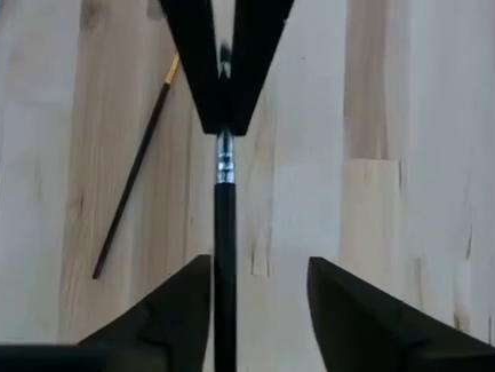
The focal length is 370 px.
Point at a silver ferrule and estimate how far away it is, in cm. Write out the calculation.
Location: (226, 141)
Edges: (225, 129), (225, 182)
Span in pixels = 182 - 129 = 53 px
Real span ≈ 1.5 cm
Depth = focal length * real span / span in pixels = 370 * 1.5 / 53 = 10.5 cm
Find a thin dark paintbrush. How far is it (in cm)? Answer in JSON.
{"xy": [127, 187], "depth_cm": 23.5}
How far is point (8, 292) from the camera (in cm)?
23.1
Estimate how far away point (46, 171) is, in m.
0.24
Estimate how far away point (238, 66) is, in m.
0.09
